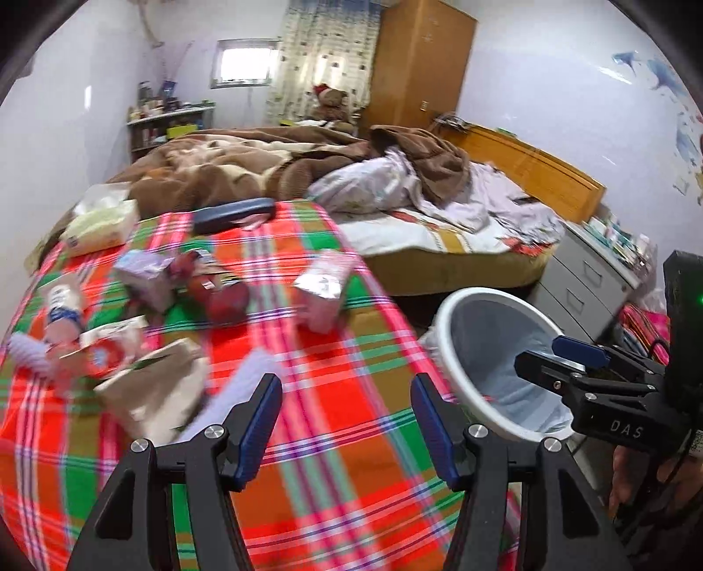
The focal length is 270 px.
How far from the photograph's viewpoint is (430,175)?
0.913 m

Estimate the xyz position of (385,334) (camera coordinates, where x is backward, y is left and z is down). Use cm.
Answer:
(-27.4, -3.7, 2.8)

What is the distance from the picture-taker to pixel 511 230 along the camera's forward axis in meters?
0.950

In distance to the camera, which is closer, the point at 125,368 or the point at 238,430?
the point at 238,430

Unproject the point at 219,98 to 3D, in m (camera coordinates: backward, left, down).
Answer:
(-1.714, 1.193, -1.940)

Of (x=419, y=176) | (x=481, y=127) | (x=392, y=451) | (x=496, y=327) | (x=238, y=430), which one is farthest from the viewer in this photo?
(x=481, y=127)

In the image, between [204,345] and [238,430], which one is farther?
[204,345]

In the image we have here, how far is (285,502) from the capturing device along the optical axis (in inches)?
5.69

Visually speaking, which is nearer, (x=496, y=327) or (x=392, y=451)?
(x=392, y=451)

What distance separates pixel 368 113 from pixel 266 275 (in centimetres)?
253.5

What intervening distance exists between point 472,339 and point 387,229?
427 mm

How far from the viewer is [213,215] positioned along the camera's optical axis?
1.199 ft

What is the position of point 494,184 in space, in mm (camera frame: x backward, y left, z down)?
(-1155, -765, -644)

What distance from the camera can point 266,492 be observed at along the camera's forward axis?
14.7cm

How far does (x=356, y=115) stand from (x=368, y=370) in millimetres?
2753

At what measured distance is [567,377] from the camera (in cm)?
11.4

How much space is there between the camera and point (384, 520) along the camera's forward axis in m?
0.143

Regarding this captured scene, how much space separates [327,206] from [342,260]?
462 mm

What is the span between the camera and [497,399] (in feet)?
1.219

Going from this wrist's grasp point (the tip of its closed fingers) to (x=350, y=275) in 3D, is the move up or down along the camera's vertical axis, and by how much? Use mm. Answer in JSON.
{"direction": "up", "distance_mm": 66}

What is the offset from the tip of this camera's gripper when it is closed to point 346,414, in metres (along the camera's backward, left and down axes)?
(-0.074, 0.001, 0.051)

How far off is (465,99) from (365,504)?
2.517 meters

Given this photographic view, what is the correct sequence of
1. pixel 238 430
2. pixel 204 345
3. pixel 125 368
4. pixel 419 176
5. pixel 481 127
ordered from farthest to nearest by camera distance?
1. pixel 481 127
2. pixel 419 176
3. pixel 204 345
4. pixel 125 368
5. pixel 238 430

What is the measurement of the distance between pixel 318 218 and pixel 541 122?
170.3 centimetres

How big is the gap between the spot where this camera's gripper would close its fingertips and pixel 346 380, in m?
0.102

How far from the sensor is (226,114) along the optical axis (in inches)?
72.78

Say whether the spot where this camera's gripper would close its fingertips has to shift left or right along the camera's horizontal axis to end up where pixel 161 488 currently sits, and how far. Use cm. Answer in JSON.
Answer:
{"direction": "left", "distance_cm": 5.7}
